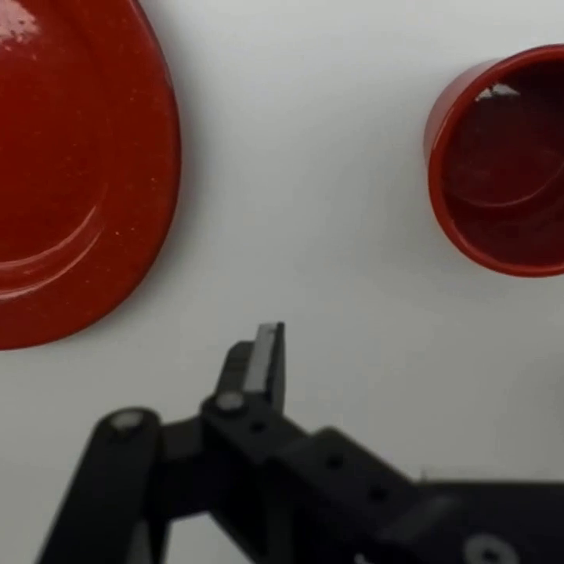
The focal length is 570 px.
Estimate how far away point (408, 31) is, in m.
0.294
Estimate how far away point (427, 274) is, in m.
0.346
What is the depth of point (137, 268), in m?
0.331
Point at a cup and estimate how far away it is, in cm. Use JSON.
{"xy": [547, 126], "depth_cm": 30.8}
